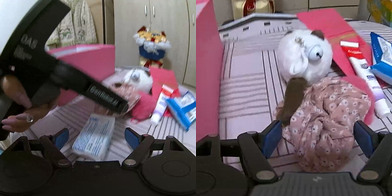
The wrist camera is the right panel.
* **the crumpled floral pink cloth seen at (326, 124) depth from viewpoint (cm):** 13.8
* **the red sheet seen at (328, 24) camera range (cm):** 29.2
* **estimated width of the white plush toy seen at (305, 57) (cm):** 6.8
